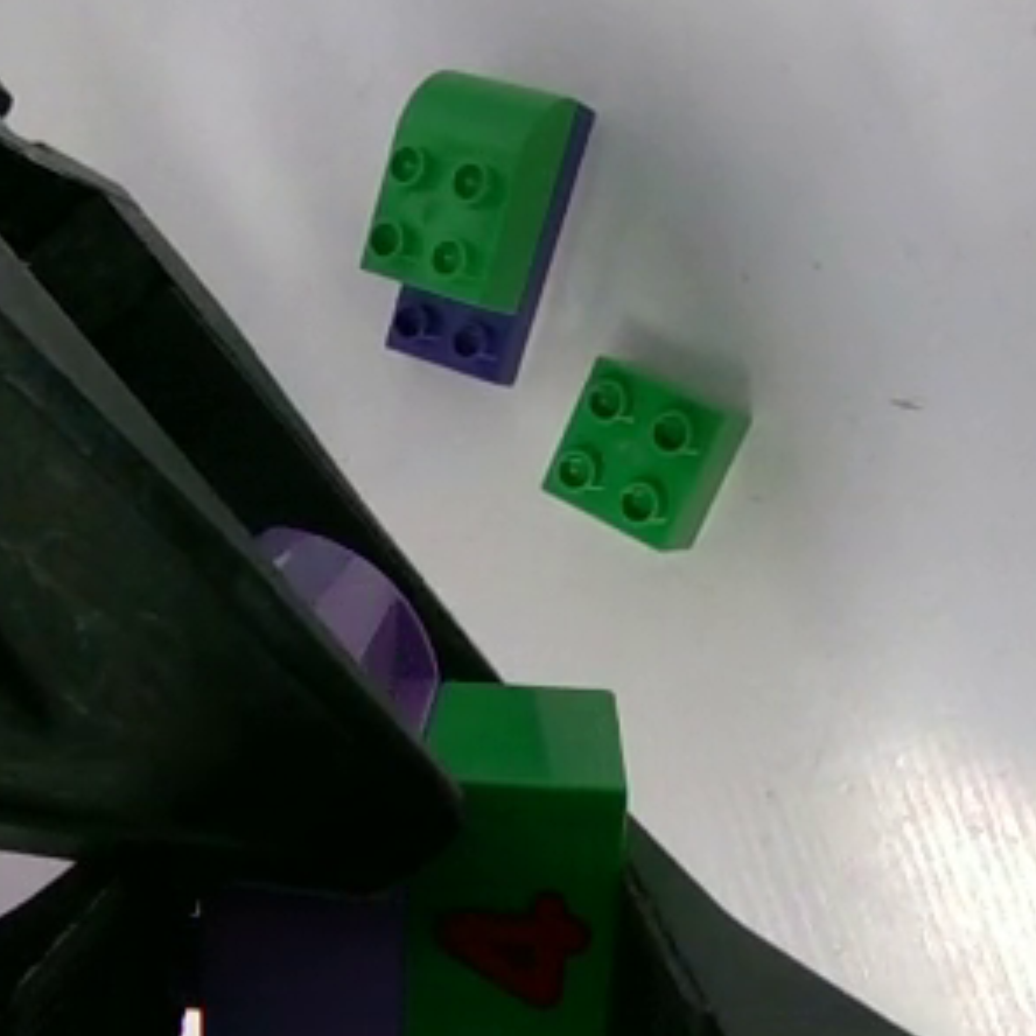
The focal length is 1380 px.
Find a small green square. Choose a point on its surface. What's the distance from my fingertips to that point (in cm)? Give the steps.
Where the fingertips would meet: pixel (392, 833), depth: about 14.9 cm
Small green square: pixel (642, 460), depth: about 28.9 cm
Ahead = object depth - fingertip depth = 28.9 - 14.9 = 14.0 cm
Right of the fingertips: about 4.7 cm
Down from the fingertips: about -6.2 cm
Distance = sqrt(ahead^2 + right^2 + down^2) = sqrt(14.0^2 + 4.7^2 + (-6.2)^2) = 16.0 cm
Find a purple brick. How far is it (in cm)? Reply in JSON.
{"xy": [477, 344], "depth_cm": 31.3}
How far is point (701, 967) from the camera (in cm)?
9.9
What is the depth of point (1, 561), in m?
0.112
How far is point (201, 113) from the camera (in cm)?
35.2
